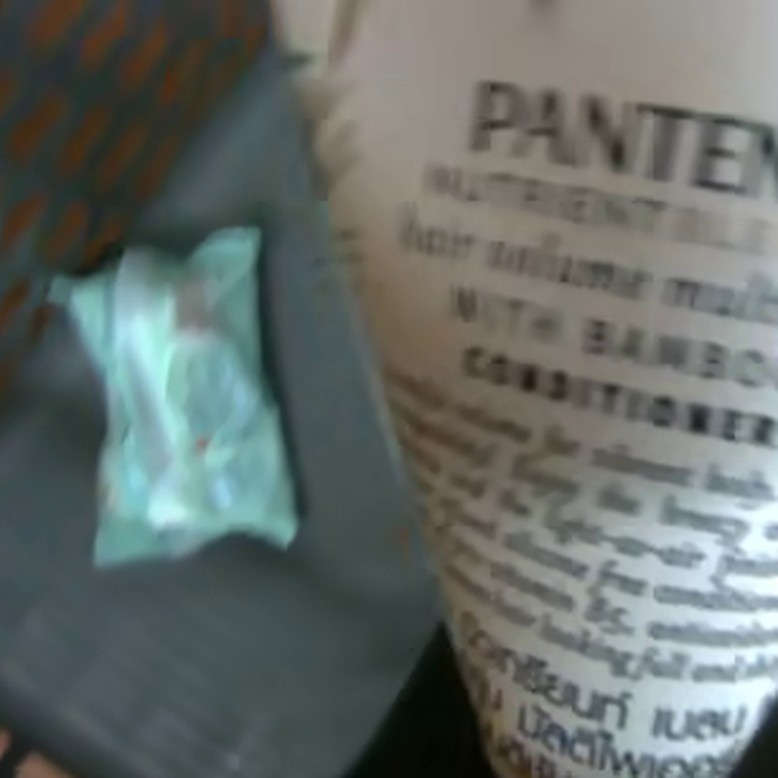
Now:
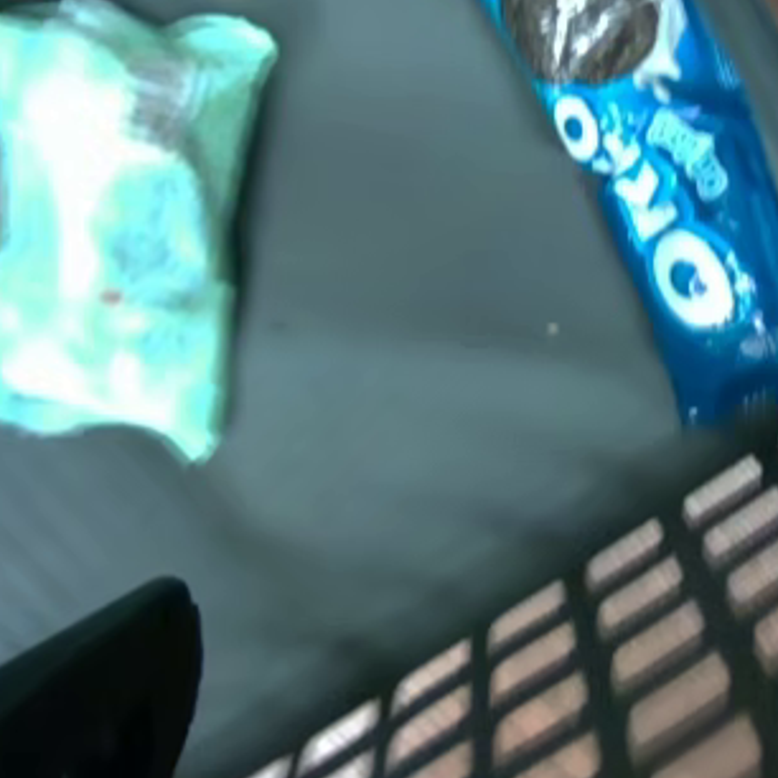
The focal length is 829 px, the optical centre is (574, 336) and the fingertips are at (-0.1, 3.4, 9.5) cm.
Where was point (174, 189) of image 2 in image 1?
[220, 357]
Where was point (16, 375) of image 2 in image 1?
[156, 517]
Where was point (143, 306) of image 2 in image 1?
[224, 442]
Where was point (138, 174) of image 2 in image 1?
[196, 354]
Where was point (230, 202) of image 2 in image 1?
[259, 353]
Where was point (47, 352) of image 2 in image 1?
[171, 494]
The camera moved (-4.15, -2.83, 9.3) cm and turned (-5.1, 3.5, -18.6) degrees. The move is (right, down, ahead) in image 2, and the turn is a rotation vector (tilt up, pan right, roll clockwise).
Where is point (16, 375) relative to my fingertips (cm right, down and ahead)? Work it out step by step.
Match in image 1: (156, 517)
Lens distortion: small
Corrected for the turn = (156, 517) rotated by (5.1, -3.5, 18.6) degrees = (69, 293)
Shift in y = 293 - 375 = -82 px
Pixels from centre = 293 - 336 = -43 px
Depth = (focal length * move down - pixels from centre * move ahead) / shift = (829 * (-2.83) - (-43) * 9.3) / (-82) = (-2346.07 - (-399.9)) / (-82) = -1946.17 / (-82) = 23.7 cm
Right of the camera ~ -16.1 cm
Down from the camera ~ 1.1 cm
Offset = (right, down, depth) - fingertips = (-16.1, 1.1, 23.7) - (-0.1, 3.4, 9.5) = (-16.0, -2.3, 14.2) cm
Between the fingers? no
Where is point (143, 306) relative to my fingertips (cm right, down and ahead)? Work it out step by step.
Match in image 1: (224, 442)
Lens distortion: small
Corrected for the turn = (224, 442) rotated by (5.1, -3.5, 18.6) degrees = (160, 243)
Shift in y = 243 - 306 = -63 px
Pixels from centre = 243 - 336 = -93 px
Depth = (focal length * move down - pixels from centre * move ahead) / shift = (829 * (-2.83) - (-93) * 9.3) / (-63) = (-2346.07 - (-864.9)) / (-63) = -1481.17 / (-63) = 23.5 cm
Right of the camera = (x - centre x) * depth / focal length = (143 - 574) * 23.5 / 829 = -12.2 cm
Down from the camera = (y - centre y) * depth / focal length = (306 - 336) * 23.5 / 829 = -0.9 cm
Offset = (right, down, depth) - fingertips = (-12.2, -0.9, 23.5) - (-0.1, 3.4, 9.5) = (-12.1, -4.3, 14.0) cm
Between the fingers? no
